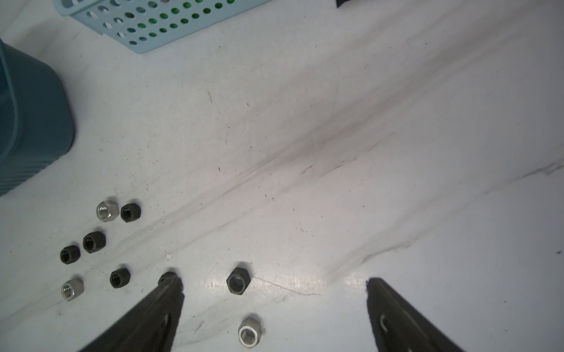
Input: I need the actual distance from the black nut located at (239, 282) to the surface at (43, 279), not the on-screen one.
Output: Somewhere around 0.327 m.
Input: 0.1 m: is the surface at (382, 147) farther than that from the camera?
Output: Yes
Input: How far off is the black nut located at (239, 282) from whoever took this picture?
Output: Its depth is about 0.233 m.
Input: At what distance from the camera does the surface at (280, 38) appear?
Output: The surface at (280, 38) sits about 0.229 m away.
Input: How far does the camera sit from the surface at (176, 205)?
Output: Somewhere near 0.255 m.
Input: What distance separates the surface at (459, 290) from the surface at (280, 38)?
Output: Best guess: 0.306 m.
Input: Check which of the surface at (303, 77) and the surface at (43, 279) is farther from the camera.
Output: The surface at (43, 279) is further.
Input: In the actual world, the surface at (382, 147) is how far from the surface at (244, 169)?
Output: It's about 0.152 m.
